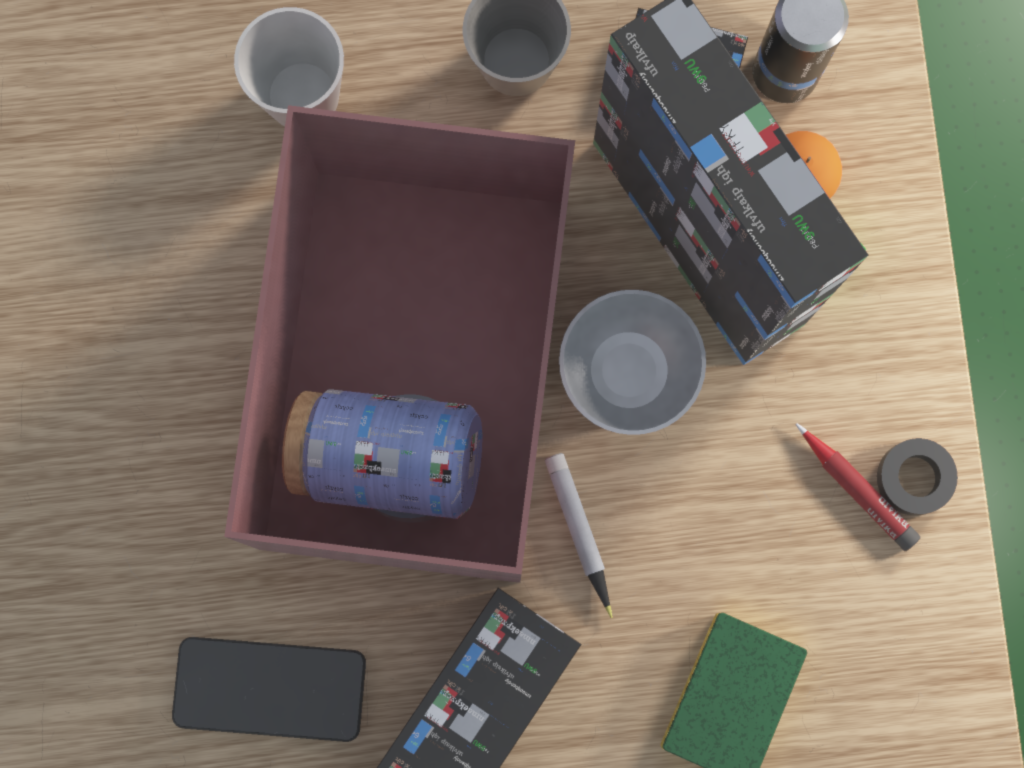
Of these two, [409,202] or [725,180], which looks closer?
[725,180]

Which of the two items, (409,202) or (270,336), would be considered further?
(409,202)

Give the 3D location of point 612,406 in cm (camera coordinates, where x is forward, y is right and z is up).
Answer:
(139.5, 7.7, -1.7)

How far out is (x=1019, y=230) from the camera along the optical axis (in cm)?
208.9

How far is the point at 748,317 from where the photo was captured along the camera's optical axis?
4.238 feet

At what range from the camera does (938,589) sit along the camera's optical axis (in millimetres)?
1382

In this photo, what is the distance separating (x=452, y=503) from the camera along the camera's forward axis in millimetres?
1262

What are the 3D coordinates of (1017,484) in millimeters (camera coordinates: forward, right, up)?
(2048, 568, -113)

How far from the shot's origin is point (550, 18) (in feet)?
4.588

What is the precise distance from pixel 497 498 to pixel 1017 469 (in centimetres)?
88.0

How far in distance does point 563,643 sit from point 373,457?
195 mm

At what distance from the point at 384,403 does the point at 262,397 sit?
0.282 ft

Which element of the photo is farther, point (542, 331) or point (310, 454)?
point (542, 331)

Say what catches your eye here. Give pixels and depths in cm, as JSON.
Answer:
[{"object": "cup", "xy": [290, 62], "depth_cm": 143.0}, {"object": "sponge", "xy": [733, 696], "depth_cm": 134.4}]

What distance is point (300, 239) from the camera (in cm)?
137.1

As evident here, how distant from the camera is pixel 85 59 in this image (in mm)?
1440

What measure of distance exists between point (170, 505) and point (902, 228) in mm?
605

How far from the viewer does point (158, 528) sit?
4.555 ft
